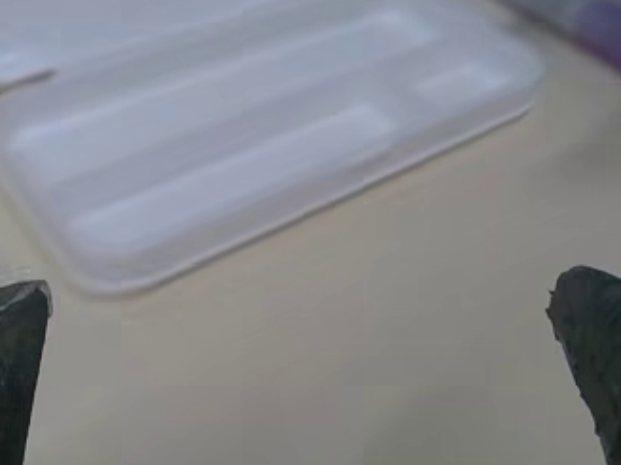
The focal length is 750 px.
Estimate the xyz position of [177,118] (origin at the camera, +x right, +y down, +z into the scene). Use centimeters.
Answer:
(-4.9, -4.2, 27.0)

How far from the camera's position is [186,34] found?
30.7cm

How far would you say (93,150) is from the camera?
0.25 meters

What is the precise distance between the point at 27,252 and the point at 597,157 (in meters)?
0.20

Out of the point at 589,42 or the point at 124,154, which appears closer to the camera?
the point at 124,154

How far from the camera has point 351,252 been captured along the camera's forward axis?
235 mm

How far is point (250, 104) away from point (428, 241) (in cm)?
8.7

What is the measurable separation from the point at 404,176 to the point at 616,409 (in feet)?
0.58

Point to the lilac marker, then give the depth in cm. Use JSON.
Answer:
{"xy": [567, 6], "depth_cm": 34.9}

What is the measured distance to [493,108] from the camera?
29.5 centimetres

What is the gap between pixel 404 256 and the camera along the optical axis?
236mm

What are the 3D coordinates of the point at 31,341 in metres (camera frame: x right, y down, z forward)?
(-0.035, 0.014, 0.092)

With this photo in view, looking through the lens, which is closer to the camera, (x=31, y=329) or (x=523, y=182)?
(x=31, y=329)

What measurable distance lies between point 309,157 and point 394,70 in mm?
69

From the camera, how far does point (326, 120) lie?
279mm

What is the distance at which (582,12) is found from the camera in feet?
1.14

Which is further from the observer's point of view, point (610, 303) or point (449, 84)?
point (449, 84)

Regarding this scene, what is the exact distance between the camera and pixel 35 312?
9.4 centimetres
